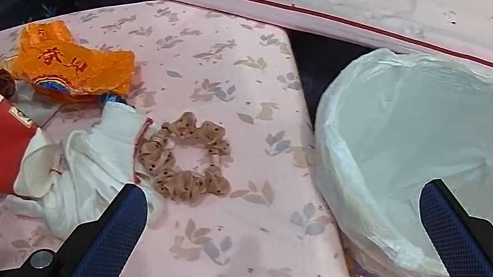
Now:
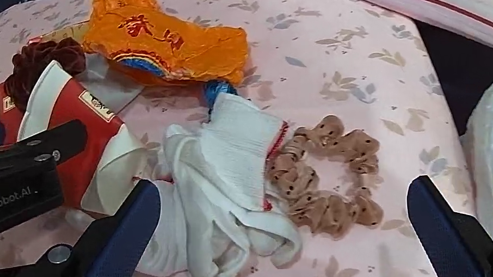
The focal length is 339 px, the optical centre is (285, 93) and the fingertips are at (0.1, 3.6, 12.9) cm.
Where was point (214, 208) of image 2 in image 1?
[97, 181]
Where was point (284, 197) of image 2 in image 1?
[149, 173]
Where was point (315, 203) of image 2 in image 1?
[171, 176]
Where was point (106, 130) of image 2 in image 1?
[28, 133]
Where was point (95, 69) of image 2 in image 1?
[24, 93]
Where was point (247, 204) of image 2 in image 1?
[123, 179]
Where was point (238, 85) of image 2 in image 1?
[127, 96]
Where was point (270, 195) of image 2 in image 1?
[139, 173]
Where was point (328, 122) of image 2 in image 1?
[185, 117]
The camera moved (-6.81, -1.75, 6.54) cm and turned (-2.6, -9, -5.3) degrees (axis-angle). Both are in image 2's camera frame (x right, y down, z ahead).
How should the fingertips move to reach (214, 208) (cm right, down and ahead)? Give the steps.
In image 1: (97, 181)
Lens distortion: too large to triangulate
Estimated depth ≈ 16.5 cm
Right of the camera ≈ -3.6 cm
Down from the camera ≈ 6.0 cm
Offset = (right, down, depth) − fingertips = (-3.6, 6.0, 16.5) − (0.1, 3.6, 12.9) = (-3.7, 2.4, 3.6) cm
Is that point where the fingertips would close? no
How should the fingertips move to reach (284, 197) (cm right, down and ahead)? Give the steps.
In image 1: (149, 173)
Lens distortion: too large to triangulate
Estimated depth ≈ 18.4 cm
Right of the camera ≈ 0.0 cm
Down from the camera ≈ 5.8 cm
Offset = (right, down, depth) − fingertips = (0.0, 5.8, 18.4) − (0.1, 3.6, 12.9) = (-0.1, 2.2, 5.5) cm
Is that point where the fingertips would close? no
